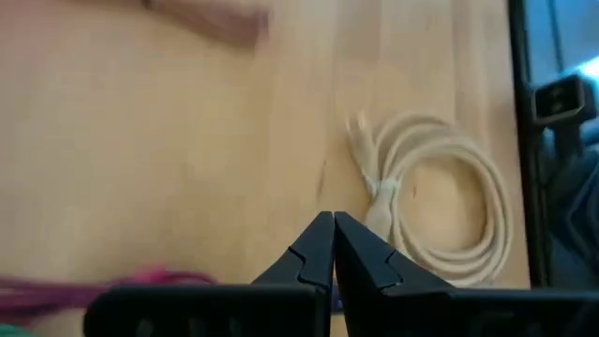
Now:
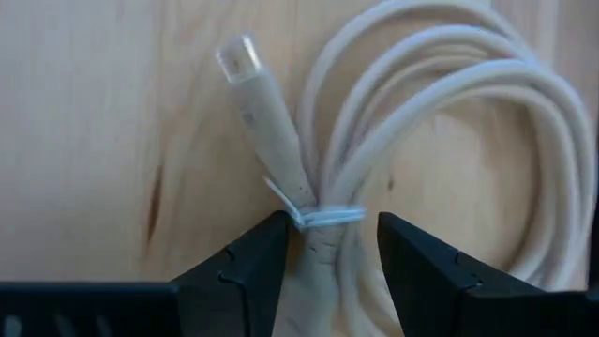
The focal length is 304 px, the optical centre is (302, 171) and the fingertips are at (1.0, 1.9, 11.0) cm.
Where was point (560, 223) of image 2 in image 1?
[495, 226]
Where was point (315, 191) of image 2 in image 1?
[380, 177]
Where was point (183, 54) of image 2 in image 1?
[334, 119]
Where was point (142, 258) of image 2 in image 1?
[316, 201]
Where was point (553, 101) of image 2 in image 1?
[480, 161]
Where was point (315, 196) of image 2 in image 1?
[380, 178]
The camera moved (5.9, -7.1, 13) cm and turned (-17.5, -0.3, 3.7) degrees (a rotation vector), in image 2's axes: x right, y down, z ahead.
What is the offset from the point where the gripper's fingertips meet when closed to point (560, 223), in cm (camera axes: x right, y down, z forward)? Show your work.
Match in image 1: (495, 226)
Lens distortion: small
Corrected for the turn = (495, 226) rotated by (17.5, 0.3, -3.7) degrees = (497, 120)
Parallax in y = 120 − 223 = -103 px
Pixels from centre = 120 − 171 = -51 px
Depth = (focal length × move down − pixels from centre × move ahead) / parallax = (304 × (-7.1) − (-51) × 13) / (-103) = (-2158.4 − (-663)) / (-103) = -1495.4 / (-103) = 14.5 cm
Right of the camera = (x − centre x) × depth / focal length = (560 − 302) × 14.5 / 304 = 12.3 cm
Down from the camera = (y − centre y) × depth / focal length = (223 − 171) × 14.5 / 304 = 2.5 cm
Offset = (right, down, depth) − fingertips = (12.3, 2.5, 14.5) − (1.0, 1.9, 11.0) = (11.3, 0.6, 3.5) cm
Between the fingers? no
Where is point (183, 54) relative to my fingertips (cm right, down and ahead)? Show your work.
Match in image 1: (334, 119)
Lens distortion: small
Corrected for the turn = (334, 119) rotated by (17.5, 0.3, -3.7) degrees = (332, 12)
Parallax in x = 332 − 183 = 149 px
Pixels from centre = 332 − 302 = 30 px
Depth = (focal length × move right − pixels from centre × move ahead) / parallax = (304 × 5.9 − 30 × 13) / 149 = (1793.6 − 390) / 149 = 1403.6 / 149 = 9.4 cm
Right of the camera = (x − centre x) × depth / focal length = (183 − 302) × 9.4 / 304 = -3.7 cm
Down from the camera = (y − centre y) × depth / focal length = (54 − 171) × 9.4 / 304 = -3.6 cm
Offset = (right, down, depth) − fingertips = (-3.7, -3.6, 9.4) − (1.0, 1.9, 11.0) = (-4.7, -5.5, -1.6) cm
Between the fingers? no
